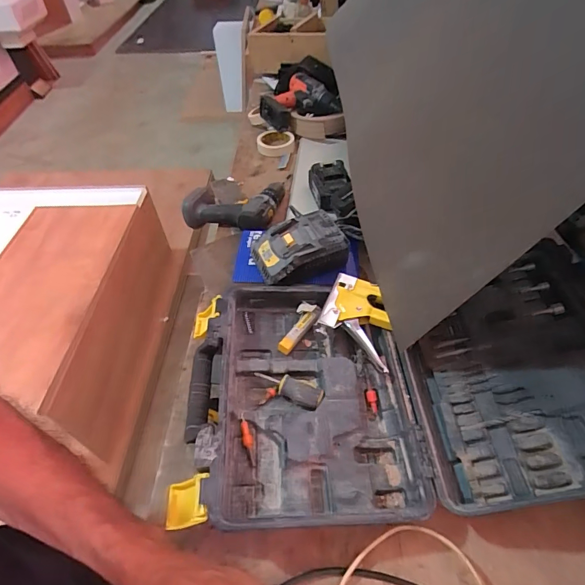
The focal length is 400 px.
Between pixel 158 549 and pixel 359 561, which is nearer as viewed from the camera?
pixel 158 549

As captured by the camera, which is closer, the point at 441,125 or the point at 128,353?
the point at 441,125

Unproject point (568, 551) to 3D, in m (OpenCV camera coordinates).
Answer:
(0.314, 0.295, 0.453)

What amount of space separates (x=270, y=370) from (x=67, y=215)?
127.5cm

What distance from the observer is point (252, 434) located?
51.7 cm

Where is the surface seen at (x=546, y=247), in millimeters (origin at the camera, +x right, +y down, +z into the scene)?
(363, -64, 570)

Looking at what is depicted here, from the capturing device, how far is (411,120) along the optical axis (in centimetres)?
98.2

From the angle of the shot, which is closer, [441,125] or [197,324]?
[197,324]

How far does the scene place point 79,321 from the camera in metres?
1.166

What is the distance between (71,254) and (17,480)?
1.163 metres

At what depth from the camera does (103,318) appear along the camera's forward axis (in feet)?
5.001

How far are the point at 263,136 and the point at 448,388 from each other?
0.828m

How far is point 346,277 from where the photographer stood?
24.44 inches

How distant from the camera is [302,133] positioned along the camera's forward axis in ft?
3.361

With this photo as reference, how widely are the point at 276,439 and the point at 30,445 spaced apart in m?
0.270

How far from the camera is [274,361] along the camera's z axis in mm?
586

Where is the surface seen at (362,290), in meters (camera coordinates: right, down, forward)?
(0.107, -0.004, 0.608)

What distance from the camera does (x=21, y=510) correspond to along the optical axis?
13.13 inches

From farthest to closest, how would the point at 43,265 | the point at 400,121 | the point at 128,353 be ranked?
the point at 128,353 > the point at 43,265 > the point at 400,121

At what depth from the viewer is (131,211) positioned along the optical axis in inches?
57.96

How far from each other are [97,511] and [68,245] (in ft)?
4.103

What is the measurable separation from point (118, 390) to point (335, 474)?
1.287 m

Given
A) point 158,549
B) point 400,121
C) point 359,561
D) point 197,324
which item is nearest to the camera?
point 158,549
